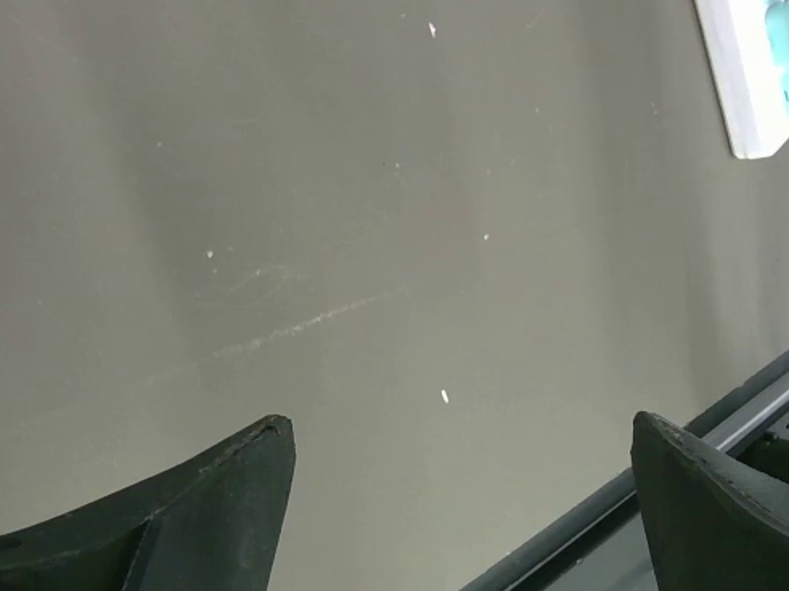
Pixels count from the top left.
Q1. Would lifting the white power strip straight up in the picture leave it on the right side of the image?
A1. yes

Q2. If the gripper and the white power strip were listed in the camera's left-to-right order, would the white power strip come last?
A2. yes

